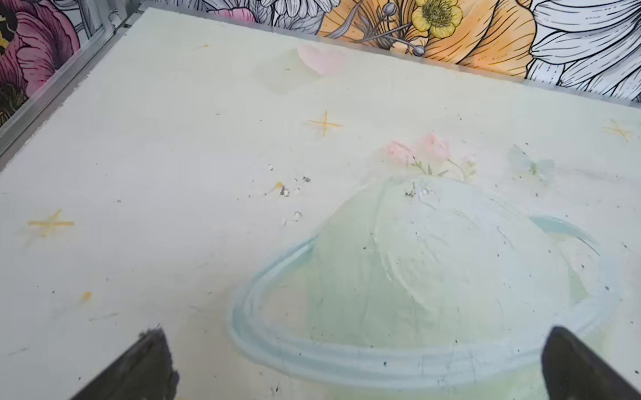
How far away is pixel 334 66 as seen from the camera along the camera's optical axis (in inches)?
15.03

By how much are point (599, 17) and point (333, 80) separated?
317mm

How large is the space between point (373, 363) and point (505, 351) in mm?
84

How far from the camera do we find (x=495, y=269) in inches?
10.52

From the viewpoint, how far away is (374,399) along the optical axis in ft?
0.704

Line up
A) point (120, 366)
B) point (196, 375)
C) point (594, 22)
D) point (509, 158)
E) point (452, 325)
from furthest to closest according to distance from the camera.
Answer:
point (594, 22), point (509, 158), point (452, 325), point (196, 375), point (120, 366)

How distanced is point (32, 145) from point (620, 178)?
19.40 inches

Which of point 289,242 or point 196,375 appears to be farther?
point 289,242

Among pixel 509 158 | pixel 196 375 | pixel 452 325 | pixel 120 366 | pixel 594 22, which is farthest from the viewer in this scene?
pixel 594 22

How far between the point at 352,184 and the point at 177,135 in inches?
5.55

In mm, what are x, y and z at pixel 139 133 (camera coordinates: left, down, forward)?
(137, -49, 302)

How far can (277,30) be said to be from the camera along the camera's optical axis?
438mm

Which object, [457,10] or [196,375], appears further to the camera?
[457,10]

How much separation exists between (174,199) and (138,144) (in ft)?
0.191

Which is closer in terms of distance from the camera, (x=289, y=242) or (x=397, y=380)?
(x=397, y=380)

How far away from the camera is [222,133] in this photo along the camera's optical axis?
0.313 m

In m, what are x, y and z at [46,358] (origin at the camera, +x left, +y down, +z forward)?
(0.131, 0.069, 0.212)

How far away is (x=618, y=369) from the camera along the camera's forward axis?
235mm

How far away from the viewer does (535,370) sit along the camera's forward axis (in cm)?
23.0

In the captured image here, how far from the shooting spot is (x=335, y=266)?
0.839 feet

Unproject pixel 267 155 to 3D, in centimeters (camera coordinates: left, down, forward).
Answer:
(4.1, -3.4, 30.5)

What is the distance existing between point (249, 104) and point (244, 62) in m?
0.057

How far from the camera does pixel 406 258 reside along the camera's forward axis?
0.264 meters
